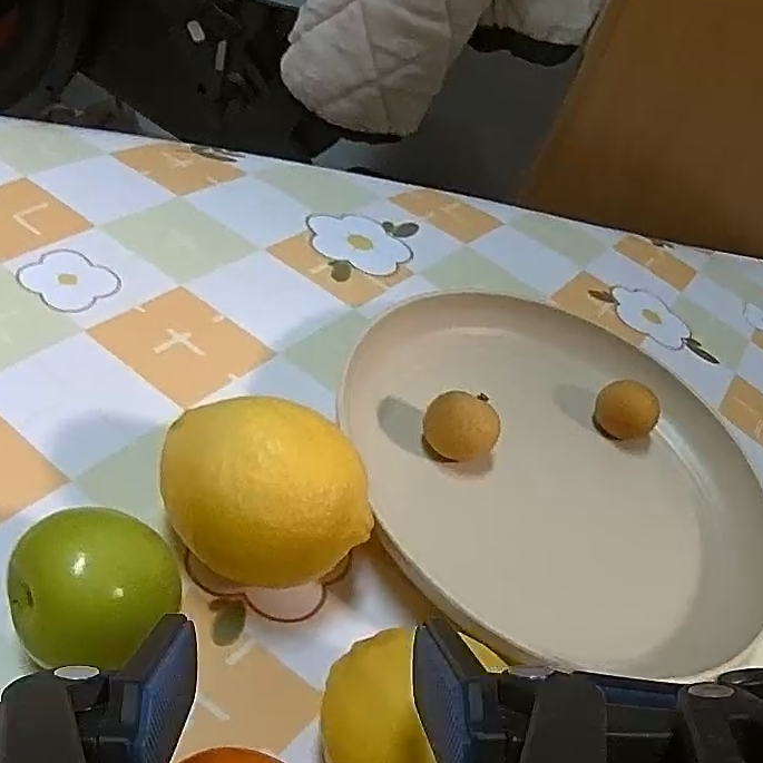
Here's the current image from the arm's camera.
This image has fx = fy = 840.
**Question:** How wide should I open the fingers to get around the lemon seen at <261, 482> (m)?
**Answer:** Approx. 0.06 metres.

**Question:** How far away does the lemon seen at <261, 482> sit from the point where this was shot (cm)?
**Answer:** Approx. 23 centimetres.

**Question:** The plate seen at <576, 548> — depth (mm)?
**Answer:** Approx. 304 millimetres.

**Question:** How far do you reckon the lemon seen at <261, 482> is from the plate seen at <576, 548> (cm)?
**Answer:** Approx. 14 centimetres.

